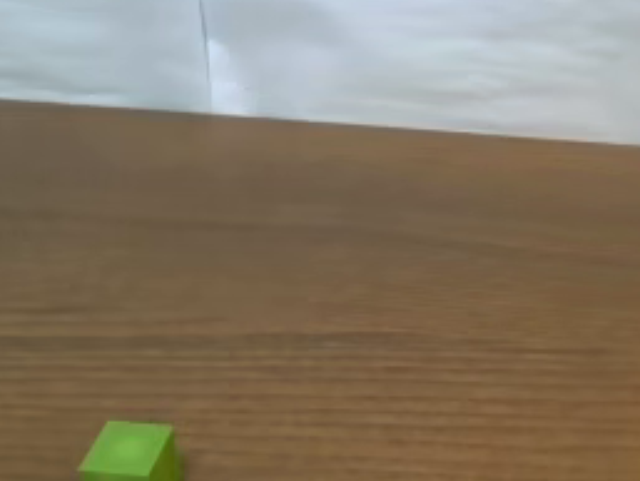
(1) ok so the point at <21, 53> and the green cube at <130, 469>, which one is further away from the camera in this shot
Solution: The point at <21, 53>
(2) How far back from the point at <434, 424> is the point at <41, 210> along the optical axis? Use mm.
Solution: Approx. 191 millimetres
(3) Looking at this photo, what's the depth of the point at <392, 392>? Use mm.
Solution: Approx. 374 millimetres
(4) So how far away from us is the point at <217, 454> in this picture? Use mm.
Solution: Approx. 348 millimetres
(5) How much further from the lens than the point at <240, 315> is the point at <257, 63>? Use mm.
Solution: Approx. 210 millimetres
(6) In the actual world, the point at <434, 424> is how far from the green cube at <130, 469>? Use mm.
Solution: Approx. 126 millimetres
